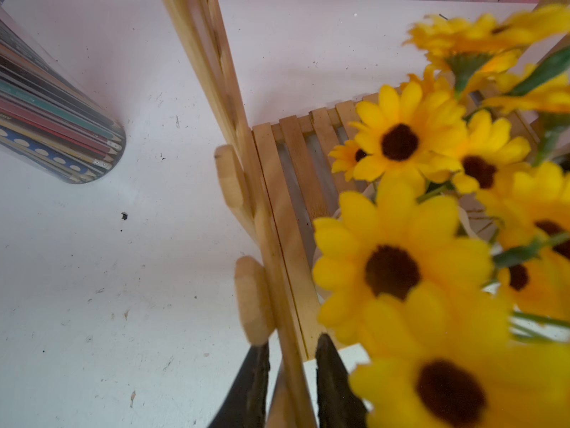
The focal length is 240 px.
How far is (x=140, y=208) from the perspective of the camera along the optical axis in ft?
0.826

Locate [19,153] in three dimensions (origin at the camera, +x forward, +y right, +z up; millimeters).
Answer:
(216, -236, 50)

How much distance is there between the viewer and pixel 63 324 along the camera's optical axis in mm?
222

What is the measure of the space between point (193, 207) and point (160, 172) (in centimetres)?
5.6

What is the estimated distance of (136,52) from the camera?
31.6 centimetres

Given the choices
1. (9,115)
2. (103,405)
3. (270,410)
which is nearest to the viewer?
(270,410)

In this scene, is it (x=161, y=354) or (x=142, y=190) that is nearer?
(x=161, y=354)

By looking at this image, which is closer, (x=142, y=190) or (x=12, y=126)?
(x=12, y=126)

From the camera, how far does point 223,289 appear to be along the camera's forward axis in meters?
0.225

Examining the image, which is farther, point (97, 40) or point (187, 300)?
point (97, 40)

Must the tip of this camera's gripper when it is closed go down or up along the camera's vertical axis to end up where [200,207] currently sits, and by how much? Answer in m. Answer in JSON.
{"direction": "up", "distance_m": 0.056}

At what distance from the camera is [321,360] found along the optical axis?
0.259 ft

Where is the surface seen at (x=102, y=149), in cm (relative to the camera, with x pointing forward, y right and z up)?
(24.7, -18.8, 6.2)

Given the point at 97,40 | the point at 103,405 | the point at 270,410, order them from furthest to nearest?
the point at 97,40
the point at 103,405
the point at 270,410

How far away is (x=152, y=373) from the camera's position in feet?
0.681

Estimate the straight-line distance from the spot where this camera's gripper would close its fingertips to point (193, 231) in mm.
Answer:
177

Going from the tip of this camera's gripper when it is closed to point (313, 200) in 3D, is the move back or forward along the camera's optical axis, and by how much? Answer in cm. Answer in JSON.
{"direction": "forward", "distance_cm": 13.4}

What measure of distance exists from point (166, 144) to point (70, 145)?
0.270 feet

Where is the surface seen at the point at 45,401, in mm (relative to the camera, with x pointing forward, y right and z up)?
(205, -200, -147)

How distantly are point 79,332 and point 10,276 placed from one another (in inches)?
3.68

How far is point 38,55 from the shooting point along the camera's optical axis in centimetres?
19.3

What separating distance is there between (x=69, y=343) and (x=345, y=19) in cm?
46.4

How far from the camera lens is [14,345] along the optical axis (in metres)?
0.219

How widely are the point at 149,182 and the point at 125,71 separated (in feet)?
0.517

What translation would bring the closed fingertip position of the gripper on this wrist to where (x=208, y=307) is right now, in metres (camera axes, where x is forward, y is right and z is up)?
(0.125, -0.072, -0.031)

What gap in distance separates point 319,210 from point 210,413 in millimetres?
184

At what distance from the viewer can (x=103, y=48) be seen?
12.59 inches
